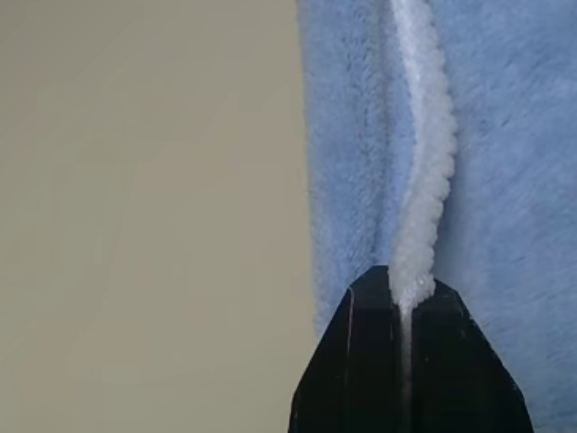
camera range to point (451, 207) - 14cm
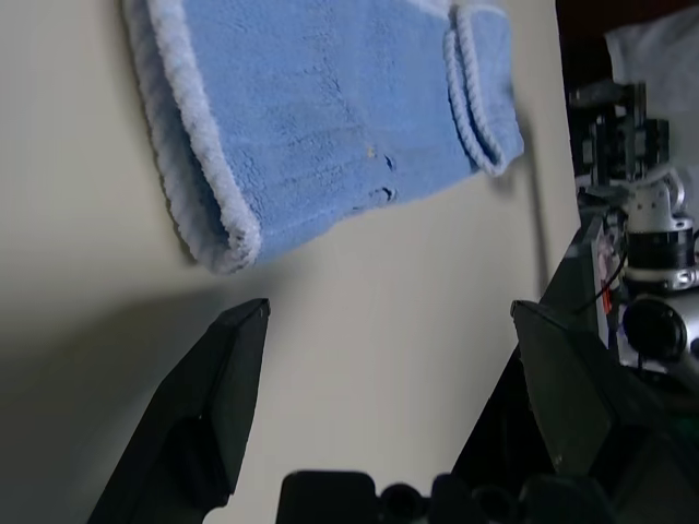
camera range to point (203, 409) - 7cm
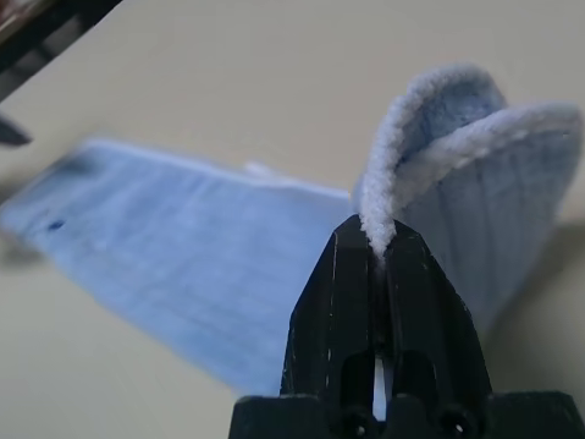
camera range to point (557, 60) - 27cm
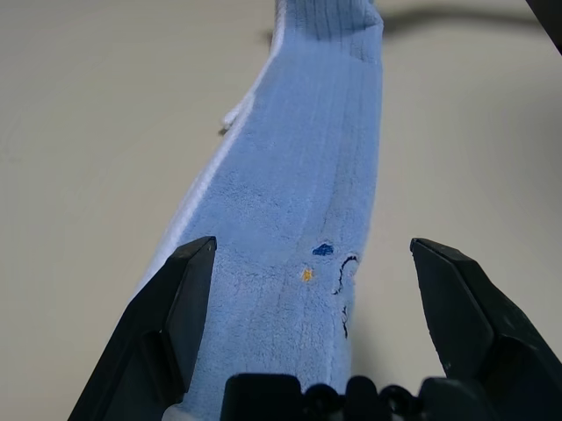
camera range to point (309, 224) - 21cm
